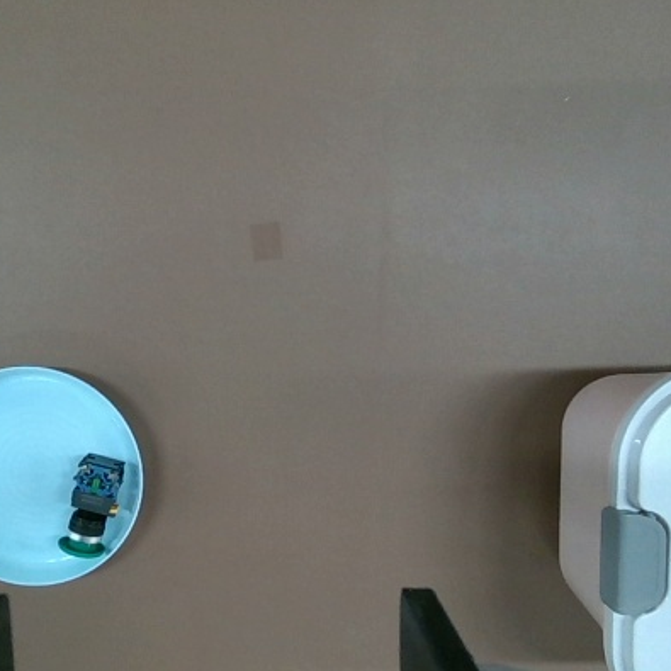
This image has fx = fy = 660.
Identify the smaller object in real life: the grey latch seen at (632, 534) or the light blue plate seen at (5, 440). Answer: the grey latch
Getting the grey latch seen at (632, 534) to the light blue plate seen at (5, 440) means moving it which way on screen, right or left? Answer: left
